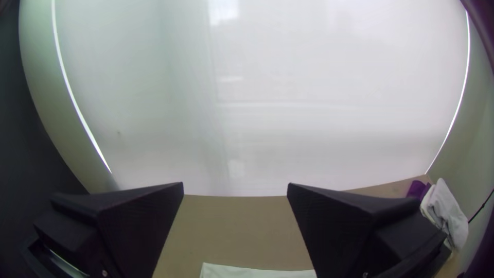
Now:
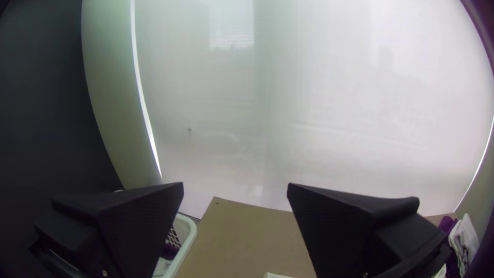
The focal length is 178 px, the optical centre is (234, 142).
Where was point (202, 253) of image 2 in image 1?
hidden
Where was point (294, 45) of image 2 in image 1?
[191, 24]
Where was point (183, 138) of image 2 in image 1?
[117, 140]
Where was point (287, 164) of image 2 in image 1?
[215, 147]
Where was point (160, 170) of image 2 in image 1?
[110, 173]
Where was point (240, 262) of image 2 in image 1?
[178, 255]
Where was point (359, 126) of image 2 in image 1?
[284, 96]
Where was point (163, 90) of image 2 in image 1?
[90, 99]
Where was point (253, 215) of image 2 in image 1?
[188, 205]
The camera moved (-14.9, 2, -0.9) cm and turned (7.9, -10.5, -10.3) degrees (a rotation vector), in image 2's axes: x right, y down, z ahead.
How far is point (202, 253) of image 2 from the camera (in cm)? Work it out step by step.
Match in image 1: hidden, so can't triangulate
Depth by eye ~ 40.5 cm
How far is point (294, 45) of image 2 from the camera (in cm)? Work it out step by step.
Match in image 1: (191, 24)
Lens distortion: too large to triangulate
Depth by eye ~ 41.2 cm
